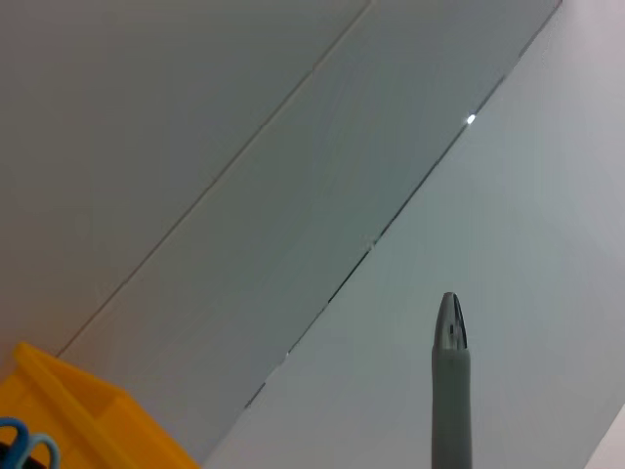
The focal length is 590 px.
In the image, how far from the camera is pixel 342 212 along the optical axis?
2.606ft

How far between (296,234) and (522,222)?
0.364 metres

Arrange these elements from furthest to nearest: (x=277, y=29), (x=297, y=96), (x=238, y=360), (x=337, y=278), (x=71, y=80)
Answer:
(x=337, y=278)
(x=238, y=360)
(x=297, y=96)
(x=277, y=29)
(x=71, y=80)

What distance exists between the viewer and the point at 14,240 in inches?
16.48

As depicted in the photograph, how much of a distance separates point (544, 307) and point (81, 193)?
0.633 meters

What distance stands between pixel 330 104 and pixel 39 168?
0.330 m

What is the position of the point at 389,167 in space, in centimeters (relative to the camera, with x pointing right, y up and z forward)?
(11.8, 9.8, 84.4)

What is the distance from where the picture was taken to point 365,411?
0.819m

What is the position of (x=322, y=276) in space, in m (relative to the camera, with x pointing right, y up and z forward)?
(0.024, -0.056, 0.845)

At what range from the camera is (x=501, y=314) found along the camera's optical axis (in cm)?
83.0

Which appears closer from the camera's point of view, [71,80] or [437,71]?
[71,80]

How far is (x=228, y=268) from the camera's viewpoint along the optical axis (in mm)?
641

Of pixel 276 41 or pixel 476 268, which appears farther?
pixel 476 268

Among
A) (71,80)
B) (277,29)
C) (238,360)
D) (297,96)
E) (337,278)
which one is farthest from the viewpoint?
(337,278)

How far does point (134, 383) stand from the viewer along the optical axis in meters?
0.613

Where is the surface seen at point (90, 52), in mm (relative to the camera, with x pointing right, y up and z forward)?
(-141, 121, 394)

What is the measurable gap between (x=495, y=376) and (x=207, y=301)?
1.341 feet

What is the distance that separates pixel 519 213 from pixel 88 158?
65.3 centimetres

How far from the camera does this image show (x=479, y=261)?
868mm

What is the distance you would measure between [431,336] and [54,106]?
1.989 ft

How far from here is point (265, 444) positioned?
0.833 metres

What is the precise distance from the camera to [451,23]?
2.576 feet

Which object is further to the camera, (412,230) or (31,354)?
(412,230)
